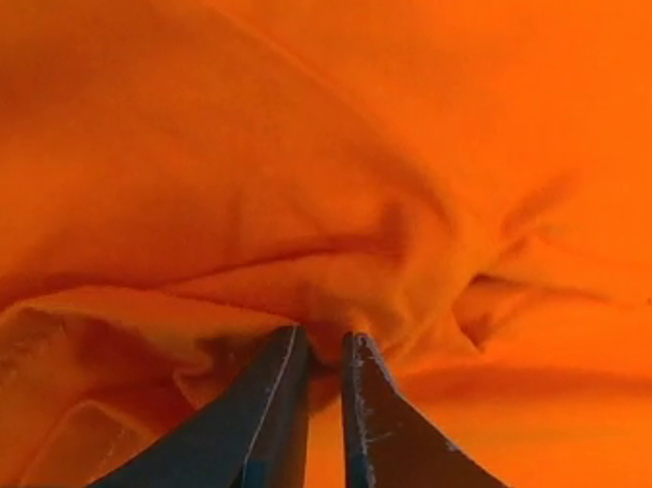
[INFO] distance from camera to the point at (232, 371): 117 millimeters
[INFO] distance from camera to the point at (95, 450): 148 millimeters
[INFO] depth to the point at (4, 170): 128 millimeters
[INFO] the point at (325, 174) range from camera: 144 millimeters
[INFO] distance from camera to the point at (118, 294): 137 millimeters
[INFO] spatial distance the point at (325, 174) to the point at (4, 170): 56 millimeters
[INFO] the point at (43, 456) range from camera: 143 millimeters
